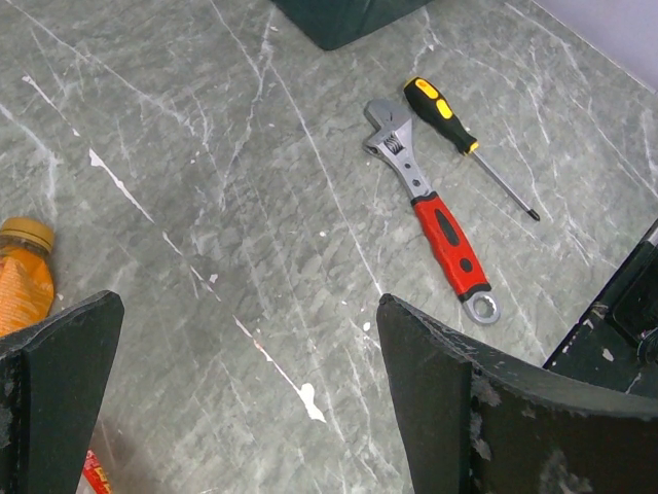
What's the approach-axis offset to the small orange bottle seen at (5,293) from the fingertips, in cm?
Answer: 8.9 cm
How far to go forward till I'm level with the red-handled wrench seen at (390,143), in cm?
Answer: 29.5 cm
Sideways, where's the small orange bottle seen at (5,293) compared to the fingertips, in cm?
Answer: 17.7 cm left
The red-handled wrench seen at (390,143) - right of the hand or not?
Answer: yes
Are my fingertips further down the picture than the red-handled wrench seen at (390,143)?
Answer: yes
